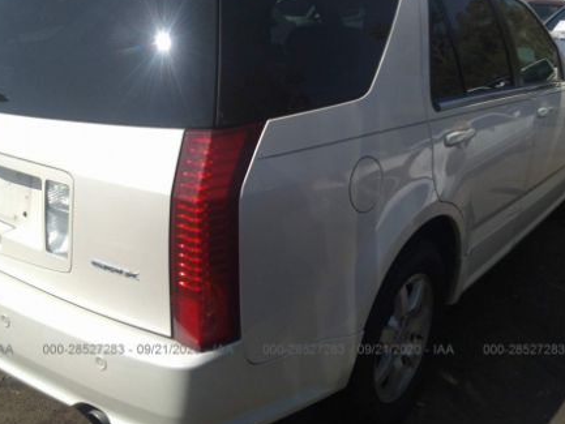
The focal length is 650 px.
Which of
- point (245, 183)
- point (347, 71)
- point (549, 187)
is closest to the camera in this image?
point (245, 183)

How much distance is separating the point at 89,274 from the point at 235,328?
0.46 m

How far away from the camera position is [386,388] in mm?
2632

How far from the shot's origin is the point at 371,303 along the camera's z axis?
2204 millimetres

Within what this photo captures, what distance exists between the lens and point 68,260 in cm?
190

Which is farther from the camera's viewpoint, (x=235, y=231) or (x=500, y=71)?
(x=500, y=71)

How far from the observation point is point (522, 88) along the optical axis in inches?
132

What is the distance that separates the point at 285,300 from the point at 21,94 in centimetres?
103

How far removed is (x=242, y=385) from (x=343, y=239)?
537mm

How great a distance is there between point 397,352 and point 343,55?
3.99 ft

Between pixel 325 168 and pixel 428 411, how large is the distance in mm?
1430

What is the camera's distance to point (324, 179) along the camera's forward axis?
6.29 ft

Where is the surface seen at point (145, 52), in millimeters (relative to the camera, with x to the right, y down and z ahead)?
(-389, -451, 1804)

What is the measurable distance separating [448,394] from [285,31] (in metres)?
1.84

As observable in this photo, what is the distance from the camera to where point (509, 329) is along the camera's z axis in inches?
138

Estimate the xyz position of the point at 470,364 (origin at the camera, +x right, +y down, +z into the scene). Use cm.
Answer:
(90, 73, 318)

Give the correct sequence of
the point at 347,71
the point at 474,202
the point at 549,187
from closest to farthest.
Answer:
1. the point at 347,71
2. the point at 474,202
3. the point at 549,187

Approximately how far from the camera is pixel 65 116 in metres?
1.85

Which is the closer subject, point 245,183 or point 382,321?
point 245,183

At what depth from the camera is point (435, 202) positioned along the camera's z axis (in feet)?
8.15

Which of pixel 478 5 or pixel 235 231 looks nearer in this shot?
pixel 235 231

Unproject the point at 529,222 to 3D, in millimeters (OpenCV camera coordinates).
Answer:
(1442, 59, 3858)

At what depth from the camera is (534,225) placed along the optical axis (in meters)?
3.99
